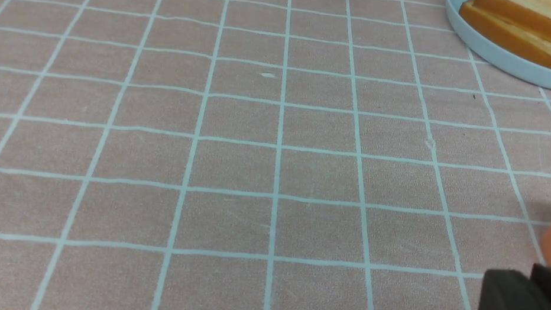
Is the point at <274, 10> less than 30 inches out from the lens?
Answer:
yes
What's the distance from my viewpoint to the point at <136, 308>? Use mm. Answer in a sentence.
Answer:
The depth of the point at <136, 308> is 225 millimetres.
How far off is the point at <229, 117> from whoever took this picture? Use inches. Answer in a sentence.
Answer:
From where the picture was taken, the point at <229, 117> is about 12.7 inches away.
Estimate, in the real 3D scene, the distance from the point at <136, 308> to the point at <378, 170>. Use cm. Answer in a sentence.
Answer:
Measured in 3D, the distance from the point at <136, 308> to the point at <378, 170> is 15.3 centimetres.
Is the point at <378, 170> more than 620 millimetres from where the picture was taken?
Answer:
no
